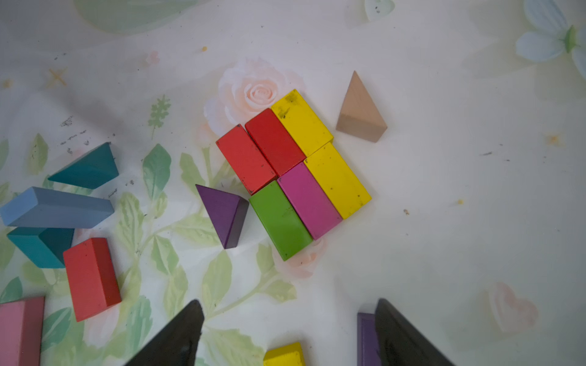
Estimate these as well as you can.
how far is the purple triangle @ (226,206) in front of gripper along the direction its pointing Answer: 8.0 centimeters
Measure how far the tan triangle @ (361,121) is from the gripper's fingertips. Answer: 14.6 centimeters
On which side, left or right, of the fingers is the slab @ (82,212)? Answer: left
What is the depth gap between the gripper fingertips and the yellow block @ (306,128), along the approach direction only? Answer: 12.9 centimeters
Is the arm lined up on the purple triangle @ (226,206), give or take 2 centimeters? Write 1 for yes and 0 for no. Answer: 0
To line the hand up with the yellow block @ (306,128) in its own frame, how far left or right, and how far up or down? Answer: right: 1.5 centimeters, up: 5.1 centimeters
